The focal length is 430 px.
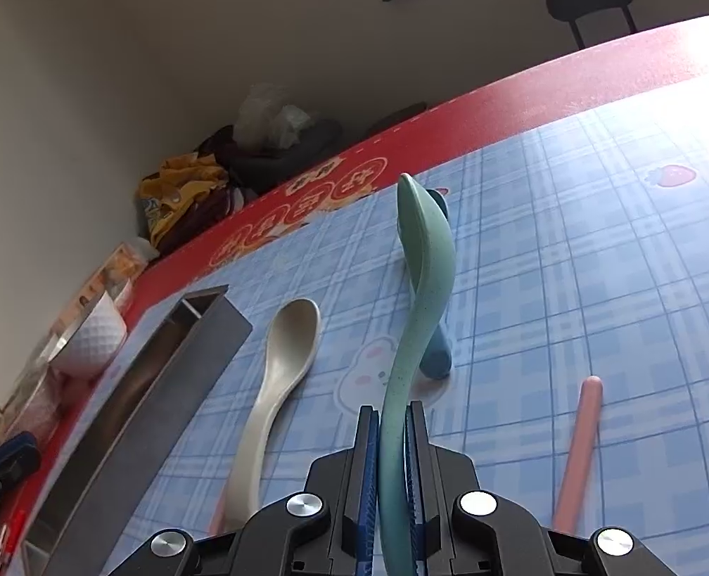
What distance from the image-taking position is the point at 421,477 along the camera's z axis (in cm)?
8.3

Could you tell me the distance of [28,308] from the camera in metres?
0.80

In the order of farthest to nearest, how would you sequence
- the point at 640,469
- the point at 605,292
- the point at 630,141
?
1. the point at 630,141
2. the point at 605,292
3. the point at 640,469

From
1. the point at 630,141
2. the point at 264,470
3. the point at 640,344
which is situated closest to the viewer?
the point at 640,344

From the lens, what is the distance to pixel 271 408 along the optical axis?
216 millimetres

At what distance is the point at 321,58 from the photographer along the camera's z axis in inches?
46.35

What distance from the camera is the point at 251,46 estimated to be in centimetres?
119.8

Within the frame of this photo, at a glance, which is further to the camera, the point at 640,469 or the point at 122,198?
the point at 122,198

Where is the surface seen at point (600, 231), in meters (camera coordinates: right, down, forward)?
(0.122, -0.030, 0.192)

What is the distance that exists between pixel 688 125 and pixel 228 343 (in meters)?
0.36

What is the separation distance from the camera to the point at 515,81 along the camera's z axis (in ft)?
1.44

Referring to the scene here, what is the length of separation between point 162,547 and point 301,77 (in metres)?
1.37

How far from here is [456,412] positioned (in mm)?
167

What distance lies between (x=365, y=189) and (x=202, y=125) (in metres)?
1.22

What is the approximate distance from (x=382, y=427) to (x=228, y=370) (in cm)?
23.3

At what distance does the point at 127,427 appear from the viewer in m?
0.25

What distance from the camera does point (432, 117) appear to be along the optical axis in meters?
0.50

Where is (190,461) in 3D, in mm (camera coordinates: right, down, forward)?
(-110, 111, 255)

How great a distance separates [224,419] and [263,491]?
82 millimetres

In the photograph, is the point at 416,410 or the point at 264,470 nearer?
the point at 416,410

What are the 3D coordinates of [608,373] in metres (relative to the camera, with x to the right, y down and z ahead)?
(0.092, 0.030, 0.137)

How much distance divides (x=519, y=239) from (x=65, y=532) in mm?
340

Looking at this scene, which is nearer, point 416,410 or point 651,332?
point 416,410
